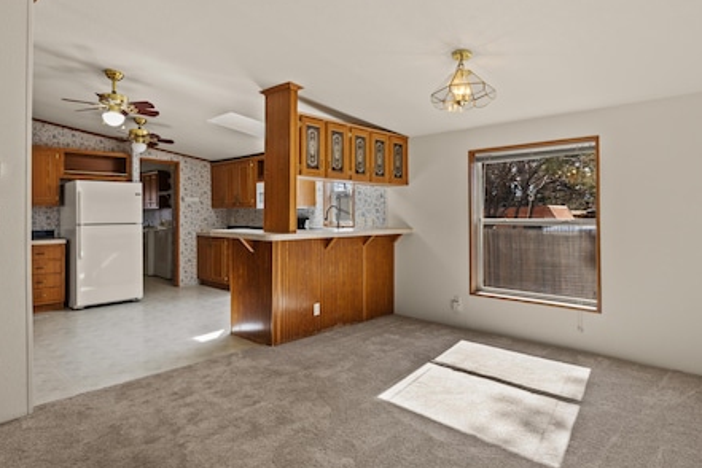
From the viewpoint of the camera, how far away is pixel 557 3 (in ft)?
7.55

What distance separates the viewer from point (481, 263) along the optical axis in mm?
4664

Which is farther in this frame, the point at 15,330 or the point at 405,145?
the point at 405,145

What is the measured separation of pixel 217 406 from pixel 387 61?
105 inches

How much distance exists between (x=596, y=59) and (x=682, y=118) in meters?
1.03

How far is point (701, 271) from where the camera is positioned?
130 inches

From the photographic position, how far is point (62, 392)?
114 inches

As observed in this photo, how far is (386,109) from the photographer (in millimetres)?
4245

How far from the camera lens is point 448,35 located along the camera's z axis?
8.90 feet

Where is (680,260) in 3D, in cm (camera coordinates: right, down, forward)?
(255, 20, 340)

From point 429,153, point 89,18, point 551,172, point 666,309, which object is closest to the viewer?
point 89,18

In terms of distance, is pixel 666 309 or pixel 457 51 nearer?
pixel 457 51

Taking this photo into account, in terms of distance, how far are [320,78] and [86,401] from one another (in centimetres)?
295

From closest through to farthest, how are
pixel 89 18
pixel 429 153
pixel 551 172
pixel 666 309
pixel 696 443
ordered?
pixel 696 443 < pixel 89 18 < pixel 666 309 < pixel 551 172 < pixel 429 153

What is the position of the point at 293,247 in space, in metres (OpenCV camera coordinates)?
(-0.56, 0.12, 4.12)

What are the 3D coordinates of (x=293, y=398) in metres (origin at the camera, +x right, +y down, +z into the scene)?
(-0.38, 1.07, 2.83)

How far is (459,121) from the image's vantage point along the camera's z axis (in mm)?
4408

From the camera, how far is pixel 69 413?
8.45 feet

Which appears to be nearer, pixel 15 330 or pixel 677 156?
pixel 15 330

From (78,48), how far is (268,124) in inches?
65.8

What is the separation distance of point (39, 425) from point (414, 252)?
12.5 feet

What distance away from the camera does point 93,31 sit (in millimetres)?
3068

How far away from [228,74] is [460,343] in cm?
326
